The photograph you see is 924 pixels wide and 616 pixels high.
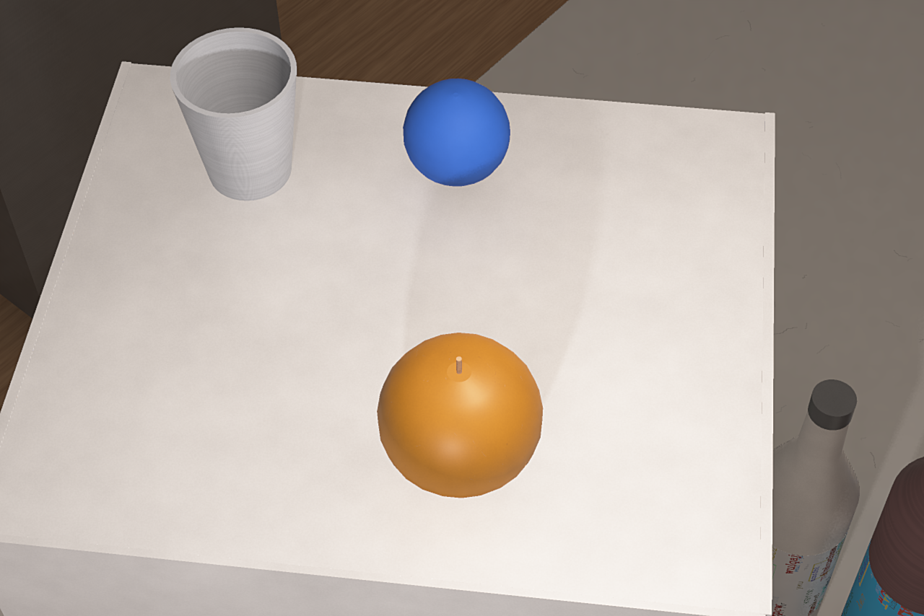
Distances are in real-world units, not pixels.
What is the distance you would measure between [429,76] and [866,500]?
161.0cm

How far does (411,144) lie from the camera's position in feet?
2.818

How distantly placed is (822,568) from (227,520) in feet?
1.950

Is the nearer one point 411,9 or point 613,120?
point 613,120

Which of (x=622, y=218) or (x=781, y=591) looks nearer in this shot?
(x=622, y=218)

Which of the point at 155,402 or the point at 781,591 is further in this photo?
the point at 781,591

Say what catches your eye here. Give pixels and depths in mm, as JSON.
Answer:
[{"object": "ball", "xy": [456, 132], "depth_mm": 844}]

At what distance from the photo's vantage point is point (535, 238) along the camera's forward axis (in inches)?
34.10

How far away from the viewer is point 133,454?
788mm

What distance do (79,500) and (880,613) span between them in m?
0.651

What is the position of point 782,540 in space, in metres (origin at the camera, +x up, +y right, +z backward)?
(-0.169, 0.233, -1.179)

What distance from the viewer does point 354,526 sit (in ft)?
2.501

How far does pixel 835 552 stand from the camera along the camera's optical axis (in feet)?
3.951

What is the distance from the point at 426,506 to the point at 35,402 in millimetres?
204

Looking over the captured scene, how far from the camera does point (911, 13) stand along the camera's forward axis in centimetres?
174.5

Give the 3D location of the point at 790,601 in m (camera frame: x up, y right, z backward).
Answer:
(-0.226, 0.252, -1.246)

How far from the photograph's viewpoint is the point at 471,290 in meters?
0.846

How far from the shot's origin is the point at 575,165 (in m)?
0.897
